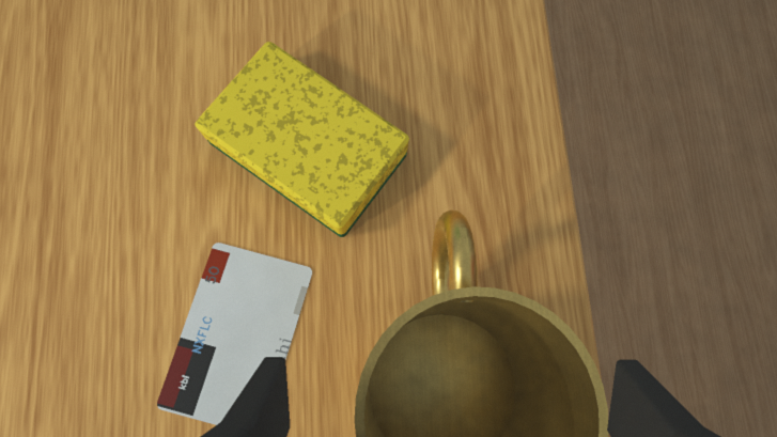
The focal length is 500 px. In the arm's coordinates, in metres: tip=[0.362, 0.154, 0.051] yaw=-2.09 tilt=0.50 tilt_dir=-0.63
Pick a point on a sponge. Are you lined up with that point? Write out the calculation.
Sponge: at (305, 138)
Where the gripper would land: (415, 372)
Offset right in the image ≈ -0.057 m
Offset up in the image ≈ 0.115 m
Image right, in the arm's axes = (cos(yaw), sin(yaw)) = (cos(-2.09), sin(-2.09)) = (-0.496, -0.868)
Image up, in the arm's axes = (-sin(yaw), cos(yaw)) = (0.868, -0.496)
Move = offset right · image right + offset up · image up = -0.057 · (-0.496, -0.868) + 0.115 · (0.868, -0.496) = (0.128, -0.008) m
New position = tip + move = (0.362, 0.154) + (0.128, -0.008) = (0.490, 0.146) m
Length of the move = √(0.128² + (-0.008)²) = 0.128 m
Lined up (within 0.02 m)? 0.128 ≥ 0.02, so no
